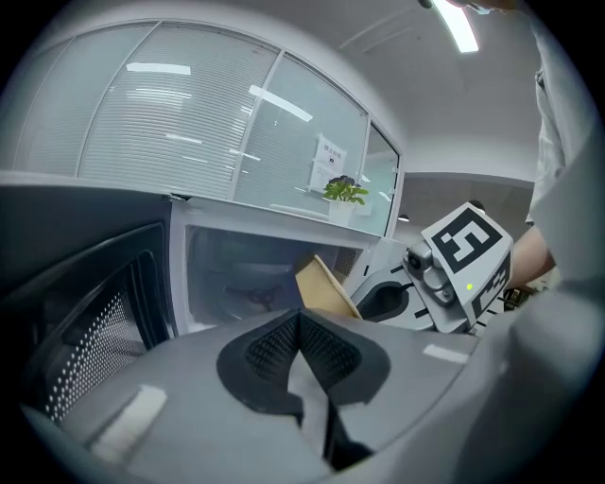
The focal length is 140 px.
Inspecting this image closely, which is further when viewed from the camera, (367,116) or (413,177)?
(413,177)

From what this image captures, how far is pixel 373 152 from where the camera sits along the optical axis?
4.847 feet

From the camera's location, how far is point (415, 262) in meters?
0.125

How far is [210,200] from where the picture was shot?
13.2cm

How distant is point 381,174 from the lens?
5.442 ft

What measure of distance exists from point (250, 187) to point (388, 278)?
90.0 centimetres

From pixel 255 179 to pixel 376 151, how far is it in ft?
5.198

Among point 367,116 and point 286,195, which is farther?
point 367,116

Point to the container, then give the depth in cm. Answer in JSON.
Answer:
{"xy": [324, 287], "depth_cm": 15.6}

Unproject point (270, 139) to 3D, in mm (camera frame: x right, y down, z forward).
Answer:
(-200, -677, 833)

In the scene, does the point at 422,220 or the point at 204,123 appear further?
the point at 422,220

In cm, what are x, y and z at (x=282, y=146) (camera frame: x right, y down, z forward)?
(-12.8, -64.8, 88.6)

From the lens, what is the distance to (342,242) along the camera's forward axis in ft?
0.740

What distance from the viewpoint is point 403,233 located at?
2.403m

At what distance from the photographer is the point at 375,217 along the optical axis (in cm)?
181.6

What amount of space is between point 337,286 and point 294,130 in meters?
1.143

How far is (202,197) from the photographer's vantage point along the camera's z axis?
0.414 feet

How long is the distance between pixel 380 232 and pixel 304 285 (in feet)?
7.107
